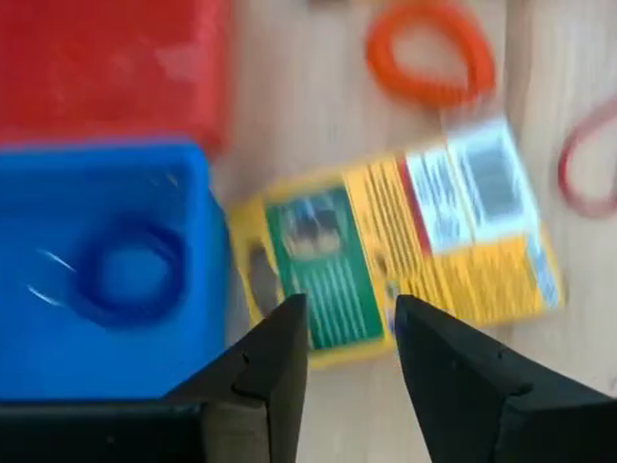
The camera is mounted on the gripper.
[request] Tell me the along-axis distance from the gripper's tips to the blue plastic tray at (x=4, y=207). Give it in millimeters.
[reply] Roughly 69 millimeters ahead of the tips.
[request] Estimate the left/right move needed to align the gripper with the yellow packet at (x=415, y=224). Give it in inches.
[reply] Something like 1.1 inches to the right.
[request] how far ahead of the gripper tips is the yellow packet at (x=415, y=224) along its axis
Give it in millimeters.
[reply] 49 millimeters along the approach axis.
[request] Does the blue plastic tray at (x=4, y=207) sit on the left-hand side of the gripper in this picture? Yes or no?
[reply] yes
